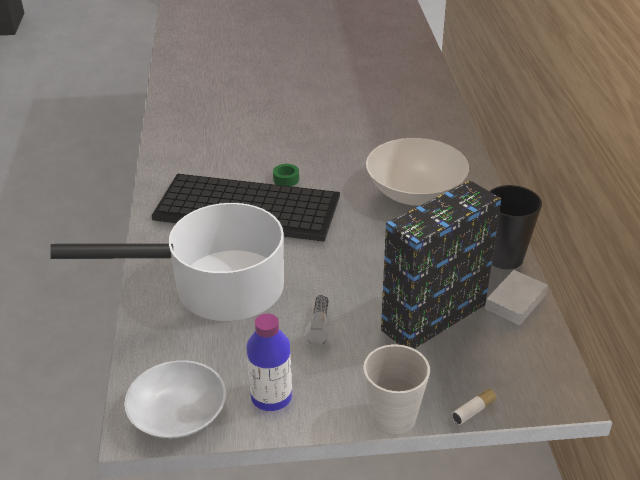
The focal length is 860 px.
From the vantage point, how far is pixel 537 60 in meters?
1.801

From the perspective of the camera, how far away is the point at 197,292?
1.252 meters

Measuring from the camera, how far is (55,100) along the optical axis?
312.8 cm

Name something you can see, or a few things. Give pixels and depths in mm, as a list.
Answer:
- keyboard (280, 200): 1488 mm
- bottle (269, 365): 1086 mm

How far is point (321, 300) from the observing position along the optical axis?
127.3 cm

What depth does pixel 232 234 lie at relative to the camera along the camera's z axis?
138.2 centimetres

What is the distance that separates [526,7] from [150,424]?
1233 mm

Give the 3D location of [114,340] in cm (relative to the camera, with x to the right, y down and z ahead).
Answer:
(-29.7, 14.5, 124.6)

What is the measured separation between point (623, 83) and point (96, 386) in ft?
4.405

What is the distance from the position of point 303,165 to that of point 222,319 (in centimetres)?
43.3

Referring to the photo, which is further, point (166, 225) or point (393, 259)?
point (166, 225)

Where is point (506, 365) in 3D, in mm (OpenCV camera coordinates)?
(259, 175, 1200)

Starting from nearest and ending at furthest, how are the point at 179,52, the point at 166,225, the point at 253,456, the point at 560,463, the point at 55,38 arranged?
1. the point at 253,456
2. the point at 166,225
3. the point at 560,463
4. the point at 179,52
5. the point at 55,38

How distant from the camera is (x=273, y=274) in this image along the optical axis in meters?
1.269

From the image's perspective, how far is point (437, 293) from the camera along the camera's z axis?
119.2 centimetres

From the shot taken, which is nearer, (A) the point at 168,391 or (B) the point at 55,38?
(A) the point at 168,391

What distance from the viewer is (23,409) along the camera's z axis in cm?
198.1

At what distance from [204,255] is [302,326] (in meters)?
0.225
